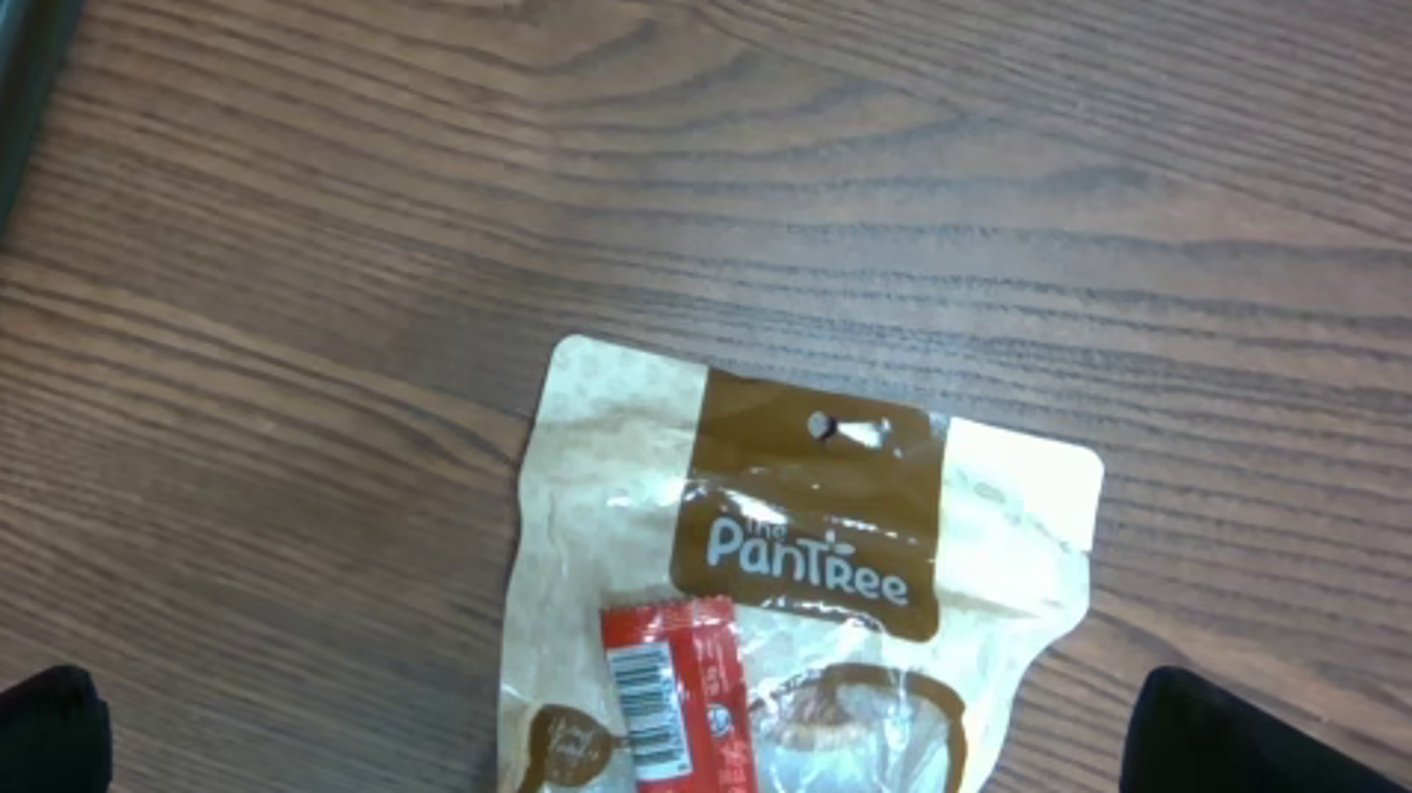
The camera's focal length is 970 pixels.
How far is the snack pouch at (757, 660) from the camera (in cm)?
26.3
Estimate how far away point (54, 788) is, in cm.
7.9
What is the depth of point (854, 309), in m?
0.274
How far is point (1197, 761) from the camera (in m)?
0.078
